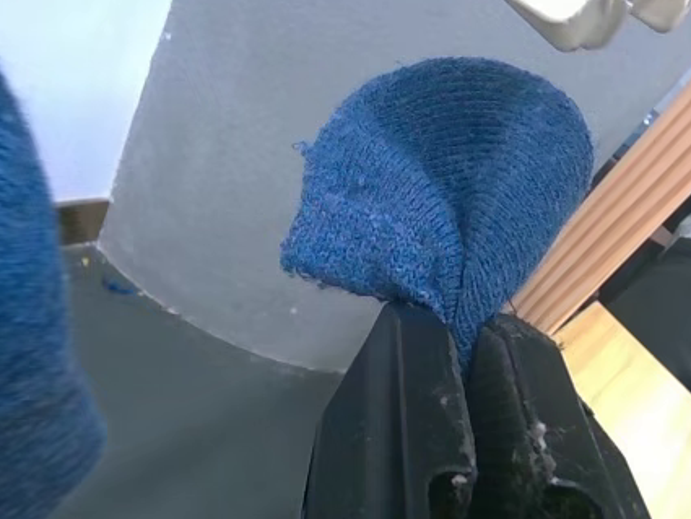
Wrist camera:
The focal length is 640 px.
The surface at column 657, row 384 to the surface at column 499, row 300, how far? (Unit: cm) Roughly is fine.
38
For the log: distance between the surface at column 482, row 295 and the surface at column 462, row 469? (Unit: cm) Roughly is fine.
4
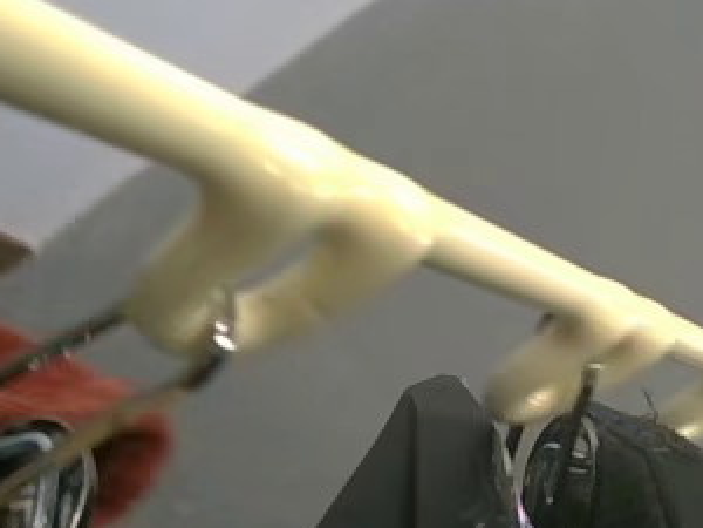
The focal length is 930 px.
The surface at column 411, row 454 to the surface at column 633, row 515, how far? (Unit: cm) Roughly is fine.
2
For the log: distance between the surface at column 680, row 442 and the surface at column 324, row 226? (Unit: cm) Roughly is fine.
4
